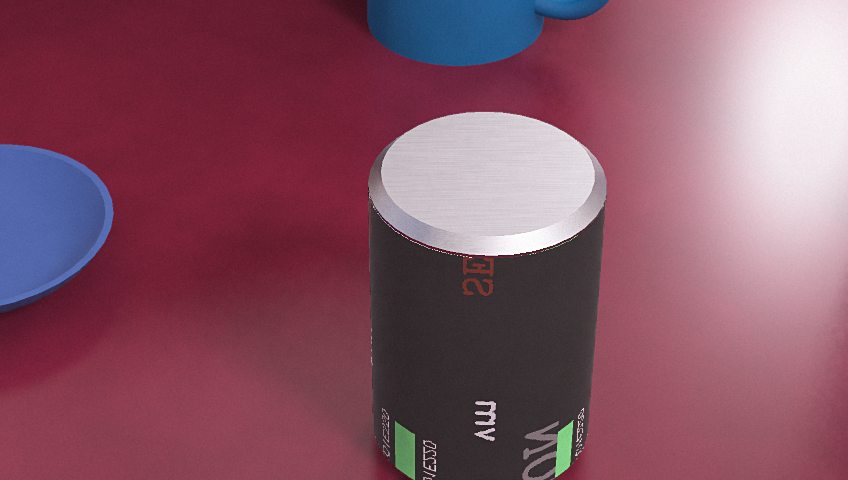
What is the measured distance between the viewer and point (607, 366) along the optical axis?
0.650 meters

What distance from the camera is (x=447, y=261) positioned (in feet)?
1.752

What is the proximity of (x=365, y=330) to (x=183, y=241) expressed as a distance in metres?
0.090

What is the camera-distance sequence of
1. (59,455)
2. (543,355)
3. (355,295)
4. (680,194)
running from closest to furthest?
1. (543,355)
2. (59,455)
3. (355,295)
4. (680,194)

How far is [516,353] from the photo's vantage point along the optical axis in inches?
21.84

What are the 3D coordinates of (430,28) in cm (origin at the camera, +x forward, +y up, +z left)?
(80.0, 9.4, -0.3)

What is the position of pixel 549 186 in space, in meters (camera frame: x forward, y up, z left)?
(0.550, 0.016, -0.038)

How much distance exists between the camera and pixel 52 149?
0.757 metres

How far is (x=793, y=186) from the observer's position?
2.420 ft

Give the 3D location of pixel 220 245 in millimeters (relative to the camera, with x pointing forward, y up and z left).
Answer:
(706, -2, 80)

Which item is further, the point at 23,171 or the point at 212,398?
the point at 23,171

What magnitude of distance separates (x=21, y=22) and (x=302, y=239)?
0.216m

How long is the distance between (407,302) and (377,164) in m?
0.045

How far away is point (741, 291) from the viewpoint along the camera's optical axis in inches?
26.93

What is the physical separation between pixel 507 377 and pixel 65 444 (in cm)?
16.2

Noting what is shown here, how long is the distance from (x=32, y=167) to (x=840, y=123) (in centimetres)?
34.0

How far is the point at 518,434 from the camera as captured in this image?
57.7 cm

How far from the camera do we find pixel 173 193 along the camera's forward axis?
73.3cm

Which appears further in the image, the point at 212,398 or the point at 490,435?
the point at 212,398

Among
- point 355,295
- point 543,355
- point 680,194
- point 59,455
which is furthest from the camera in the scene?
point 680,194

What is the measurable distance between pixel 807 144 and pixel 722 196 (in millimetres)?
55

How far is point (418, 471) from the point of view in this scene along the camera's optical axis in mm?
594
